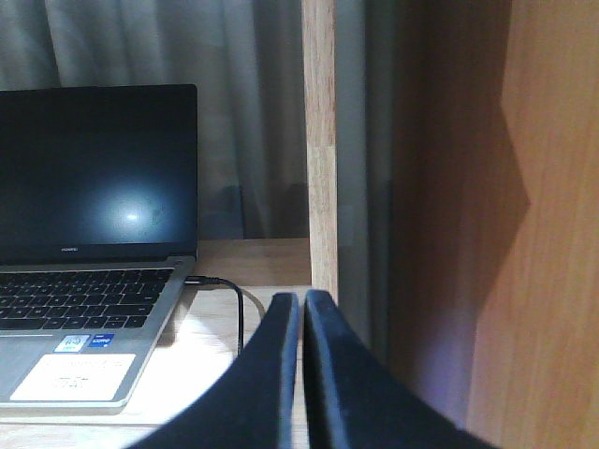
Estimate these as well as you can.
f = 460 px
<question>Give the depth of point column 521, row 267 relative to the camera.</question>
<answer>409 mm</answer>
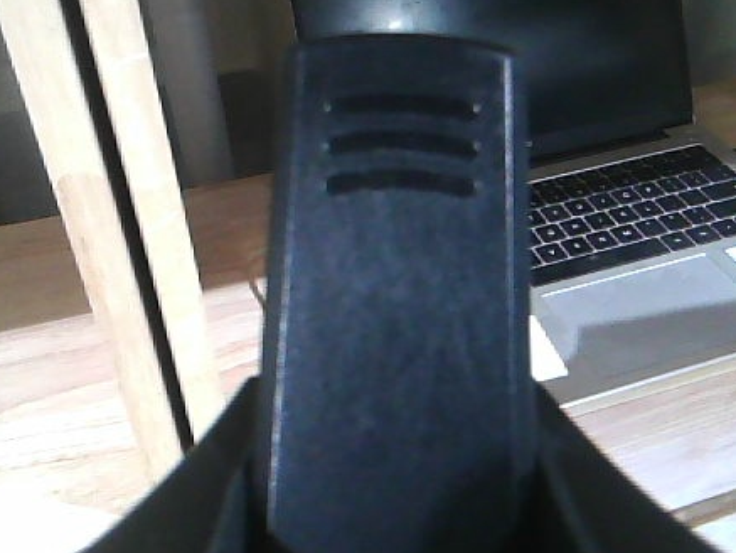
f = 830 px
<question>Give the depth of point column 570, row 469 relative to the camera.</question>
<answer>86 mm</answer>
